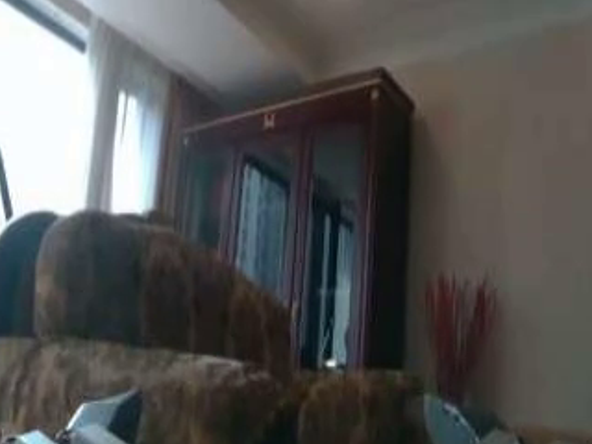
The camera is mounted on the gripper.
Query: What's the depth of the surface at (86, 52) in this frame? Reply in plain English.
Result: In this image, the depth of the surface at (86, 52) is roughly 379 centimeters.
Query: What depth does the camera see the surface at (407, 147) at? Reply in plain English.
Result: The estimated depth of the surface at (407, 147) from the camera is 343 centimeters.
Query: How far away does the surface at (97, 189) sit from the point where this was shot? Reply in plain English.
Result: The surface at (97, 189) sits 369 centimeters from the camera.
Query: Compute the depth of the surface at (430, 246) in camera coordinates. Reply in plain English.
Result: Measured from the camera, the surface at (430, 246) is 330 centimeters away.
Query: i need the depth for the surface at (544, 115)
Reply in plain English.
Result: Relative to the camera, the surface at (544, 115) sits at a depth of 309 centimeters.
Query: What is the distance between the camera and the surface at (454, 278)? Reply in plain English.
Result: By my estimate, the surface at (454, 278) is 319 centimeters from the camera.
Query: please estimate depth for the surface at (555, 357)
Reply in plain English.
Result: Looking through the camera, the surface at (555, 357) is about 283 centimeters away.
